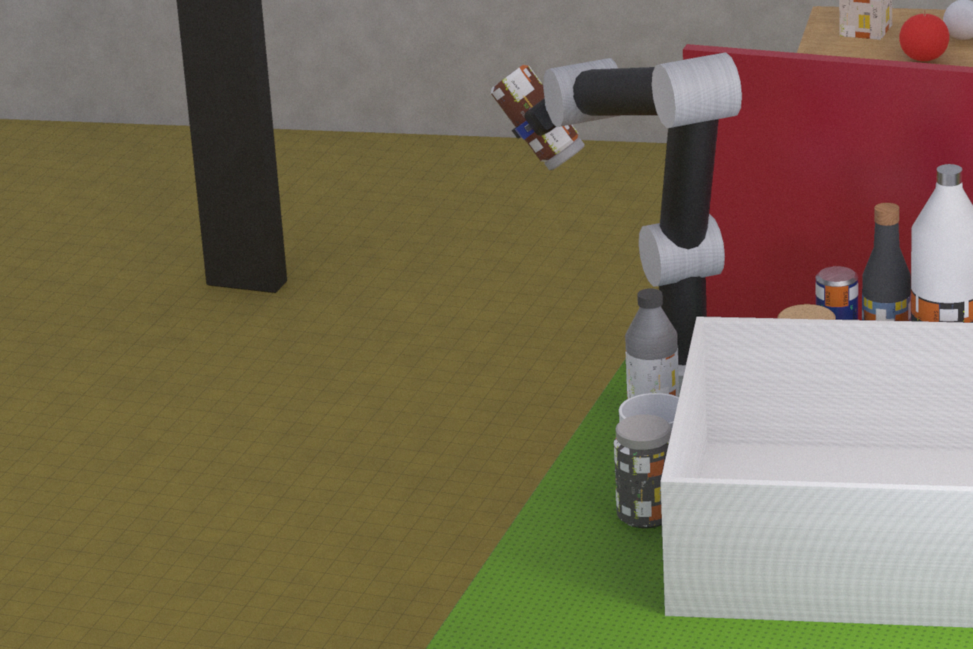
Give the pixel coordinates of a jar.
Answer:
(640, 469)

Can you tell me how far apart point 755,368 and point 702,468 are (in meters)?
0.14

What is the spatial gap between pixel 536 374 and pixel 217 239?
0.78 meters

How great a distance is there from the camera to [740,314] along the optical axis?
4.22 m

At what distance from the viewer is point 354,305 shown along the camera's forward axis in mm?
6069

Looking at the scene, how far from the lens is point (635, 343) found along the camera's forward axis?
3.69 metres

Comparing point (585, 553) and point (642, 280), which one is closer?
point (585, 553)

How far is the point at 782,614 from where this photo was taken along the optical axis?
3350mm

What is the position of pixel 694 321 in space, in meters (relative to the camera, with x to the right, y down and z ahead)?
(0.259, -0.003, 3.811)

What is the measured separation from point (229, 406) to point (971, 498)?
265.5 cm

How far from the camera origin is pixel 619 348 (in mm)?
5840

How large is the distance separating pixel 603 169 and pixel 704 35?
0.36 metres

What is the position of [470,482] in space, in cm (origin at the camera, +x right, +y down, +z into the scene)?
(-2.8, 28.0, 540.2)

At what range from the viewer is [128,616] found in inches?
199.22

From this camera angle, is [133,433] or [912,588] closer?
[912,588]

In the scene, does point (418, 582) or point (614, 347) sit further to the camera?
point (614, 347)

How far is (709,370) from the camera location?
3671 mm

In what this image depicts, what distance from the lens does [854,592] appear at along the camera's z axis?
3.32 metres
